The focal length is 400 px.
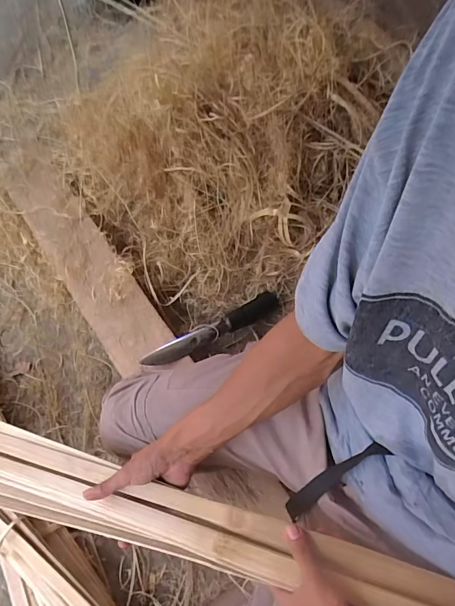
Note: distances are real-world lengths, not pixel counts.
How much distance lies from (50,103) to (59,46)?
0.289m

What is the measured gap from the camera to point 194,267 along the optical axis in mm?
879

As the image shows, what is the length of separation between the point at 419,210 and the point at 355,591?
387 millimetres

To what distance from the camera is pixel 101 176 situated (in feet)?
2.803

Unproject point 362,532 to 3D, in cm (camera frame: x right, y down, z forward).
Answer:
(15.8, 26.9, 43.2)

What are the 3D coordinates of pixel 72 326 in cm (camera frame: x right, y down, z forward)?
(-34.3, 5.8, 87.8)

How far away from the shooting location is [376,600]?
0.378 metres

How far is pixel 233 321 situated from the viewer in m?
0.807

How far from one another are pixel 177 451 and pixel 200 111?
0.664m

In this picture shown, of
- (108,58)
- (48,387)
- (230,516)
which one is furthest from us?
(108,58)

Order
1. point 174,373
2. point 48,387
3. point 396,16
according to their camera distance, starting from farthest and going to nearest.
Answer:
point 396,16 → point 48,387 → point 174,373

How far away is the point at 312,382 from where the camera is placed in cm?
42.0

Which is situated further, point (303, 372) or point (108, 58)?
point (108, 58)

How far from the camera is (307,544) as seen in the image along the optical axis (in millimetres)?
414

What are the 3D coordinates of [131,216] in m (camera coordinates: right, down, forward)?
(-0.208, -0.177, 0.894)

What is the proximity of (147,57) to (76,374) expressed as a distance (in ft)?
2.313

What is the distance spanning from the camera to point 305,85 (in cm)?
81.5

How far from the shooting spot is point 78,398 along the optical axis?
794 mm

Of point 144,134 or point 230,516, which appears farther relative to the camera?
point 144,134

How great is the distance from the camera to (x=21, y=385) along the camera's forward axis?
2.592 feet

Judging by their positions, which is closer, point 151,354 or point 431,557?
point 431,557

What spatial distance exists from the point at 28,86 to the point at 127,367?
89.6 cm

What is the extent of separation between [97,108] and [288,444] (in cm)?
78.7
